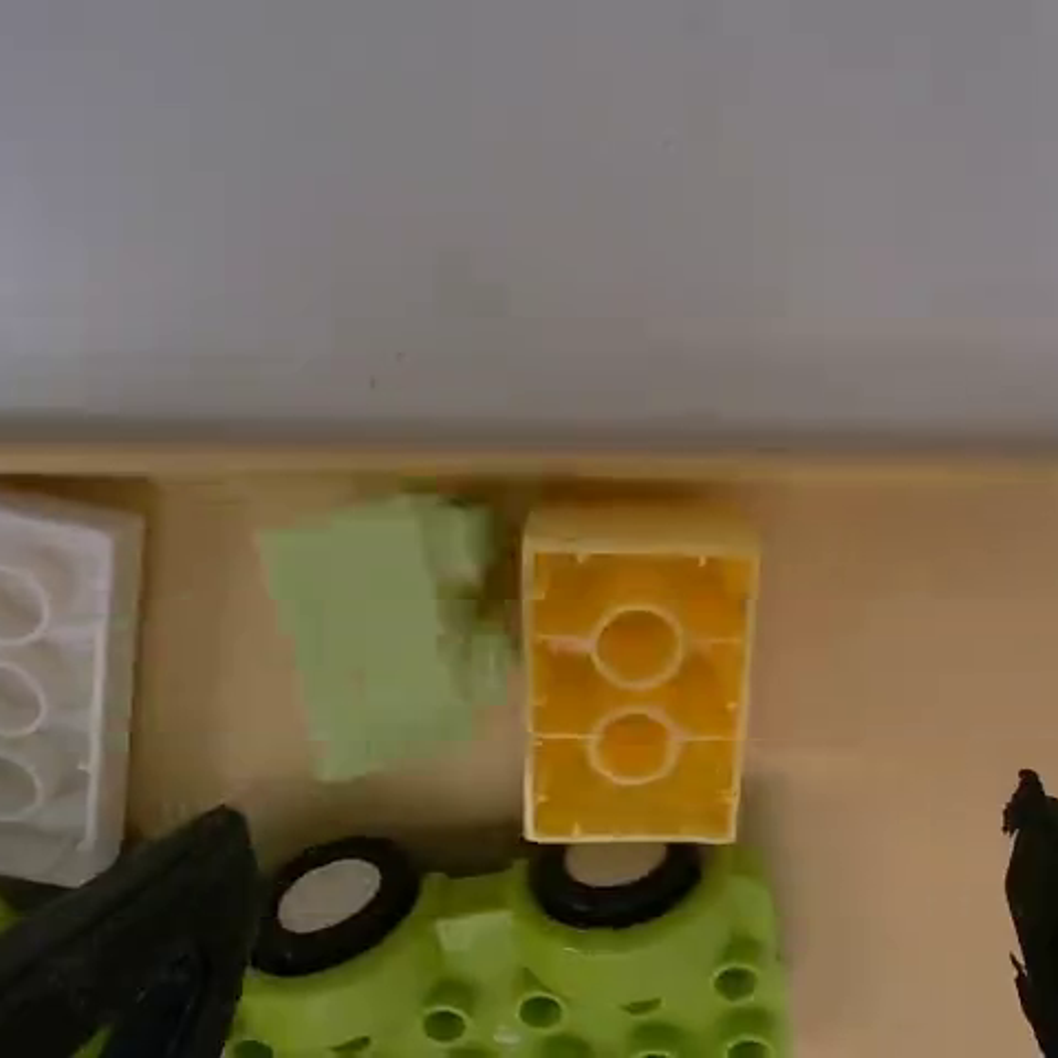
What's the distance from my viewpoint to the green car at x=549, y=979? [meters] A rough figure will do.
0.14
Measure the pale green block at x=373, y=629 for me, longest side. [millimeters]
41
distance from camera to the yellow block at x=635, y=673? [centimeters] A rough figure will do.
12
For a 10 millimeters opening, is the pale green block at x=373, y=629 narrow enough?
no
